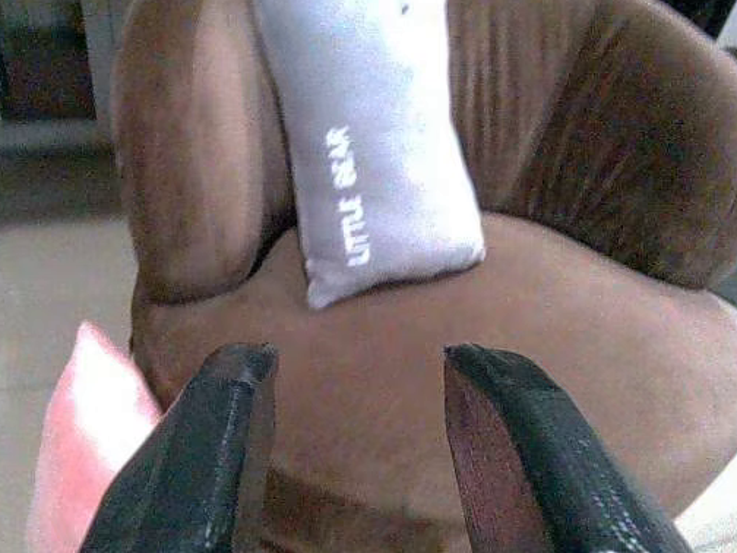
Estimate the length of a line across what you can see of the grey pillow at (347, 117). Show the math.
Actual size: about 20.0 cm
Edges: (287, 130), (449, 97)
Apparent size = sqrt((449 - 287)^2 + (130 - 97)^2) = 165 px
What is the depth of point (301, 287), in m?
0.713
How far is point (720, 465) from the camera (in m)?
0.653
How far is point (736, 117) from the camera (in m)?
0.764
